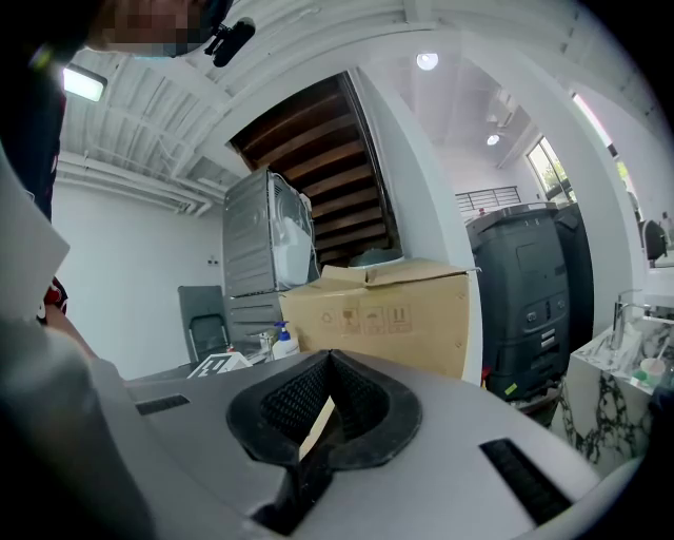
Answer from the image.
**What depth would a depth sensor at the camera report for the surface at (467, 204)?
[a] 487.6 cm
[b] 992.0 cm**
a

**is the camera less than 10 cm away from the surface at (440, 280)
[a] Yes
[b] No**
b

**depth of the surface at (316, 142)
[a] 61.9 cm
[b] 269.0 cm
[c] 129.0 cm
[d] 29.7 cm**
c

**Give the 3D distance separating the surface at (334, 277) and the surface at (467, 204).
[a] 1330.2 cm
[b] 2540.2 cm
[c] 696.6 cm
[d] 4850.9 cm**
c

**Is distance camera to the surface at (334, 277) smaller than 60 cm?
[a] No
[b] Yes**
a

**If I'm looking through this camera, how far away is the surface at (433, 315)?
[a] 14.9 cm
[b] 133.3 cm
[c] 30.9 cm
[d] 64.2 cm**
c

